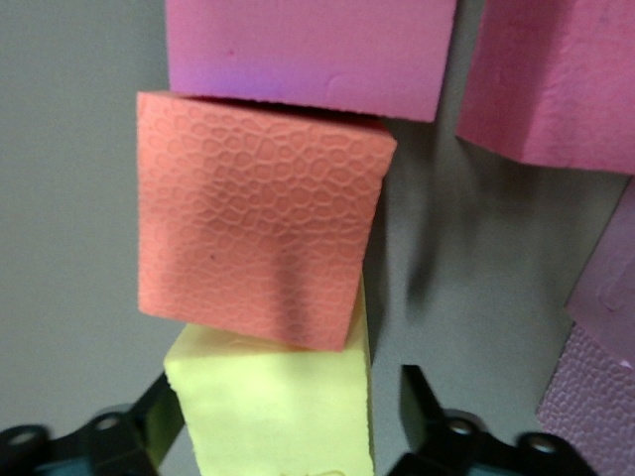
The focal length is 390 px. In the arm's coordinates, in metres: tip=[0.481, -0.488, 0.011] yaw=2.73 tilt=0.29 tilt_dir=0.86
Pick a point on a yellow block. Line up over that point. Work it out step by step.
Yellow block: pixel (272, 409)
Where the gripper would land: (296, 387)
Gap right in the picture ≈ -0.001 m
Gap up in the picture ≈ 0.025 m (measured in the arm's xy plane; from this camera angle, the point appears below the landing spot)
Picture right, in the arm's axes = (cos(yaw), sin(yaw)) = (cos(2.73), sin(2.73)) = (-0.916, 0.400)
Picture up, in the arm's axes = (-sin(yaw), cos(yaw)) = (-0.400, -0.916)
Move = gap right × picture right + gap up × picture up = -0.001 × (-0.916, 0.400) + 0.025 × (-0.400, -0.916) = (-0.009, -0.023) m
Goal = tip + move = (0.481, -0.488) + (-0.009, -0.023) = (0.472, -0.511) m
Distance to move = √((-0.009)² + (-0.023)²) = 0.025 m
Already lined up (within 0.02 m)? 0.025 ≥ 0.02, so no
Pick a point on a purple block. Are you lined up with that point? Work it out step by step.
Purple block: pixel (587, 407)
Where the gripper would land: (296, 387)
Gap right in the picture ≈ 0.119 m
Gap up in the picture ≈ -0.002 m
Picture right, in the arm's axes = (cos(yaw), sin(yaw)) = (cos(2.73), sin(2.73)) = (-0.916, 0.400)
Picture up, in the arm's axes = (-sin(yaw), cos(yaw)) = (-0.400, -0.916)
Move = gap right × picture right + gap up × picture up = 0.119 × (-0.916, 0.400) + (-0.002) × (-0.400, -0.916) = (-0.108, 0.049) m
Goal = tip + move = (0.481, -0.488) + (-0.108, 0.049) = (0.373, -0.439) m
Distance to move = √((-0.108)² + 0.049²) = 0.119 m
Lined up (within 0.02 m)? 0.119 ≥ 0.02, so no
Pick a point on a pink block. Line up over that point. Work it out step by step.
Pink block: pixel (369, 57)
Where the gripper would land: (296, 387)
Gap right in the picture ≈ 0.027 m
Gap up in the picture ≈ 0.124 m
Picture right, in the arm's axes = (cos(yaw), sin(yaw)) = (cos(2.73), sin(2.73)) = (-0.916, 0.400)
Picture up, in the arm's axes = (-sin(yaw), cos(yaw)) = (-0.400, -0.916)
Move = gap right × picture right + gap up × picture up = 0.027 × (-0.916, 0.400) + 0.124 × (-0.400, -0.916) = (-0.074, -0.103) m
Goal = tip + move = (0.481, -0.488) + (-0.074, -0.103) = (0.407, -0.591) m
Distance to move = √((-0.074)² + (-0.103)²) = 0.127 m
Already lined up (within 0.02 m)? 0.127 ≥ 0.02, so no
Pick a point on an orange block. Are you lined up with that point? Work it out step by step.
Orange block: pixel (259, 193)
Where the gripper would land: (296, 387)
Gap right in the picture ≈ 0.002 m
Gap up in the picture ≈ 0.096 m
Picture right, in the arm's axes = (cos(yaw), sin(yaw)) = (cos(2.73), sin(2.73)) = (-0.916, 0.400)
Picture up, in the arm's axes = (-sin(yaw), cos(yaw)) = (-0.400, -0.916)
Move = gap right × picture right + gap up × picture up = 0.002 × (-0.916, 0.400) + 0.096 × (-0.400, -0.916) = (-0.040, -0.087) m
Goal = tip + move = (0.481, -0.488) + (-0.040, -0.087) = (0.441, -0.575) m
Distance to move = √((-0.040)² + (-0.087)²) = 0.096 m
Lined up (within 0.02 m)? 0.096 ≥ 0.02, so no
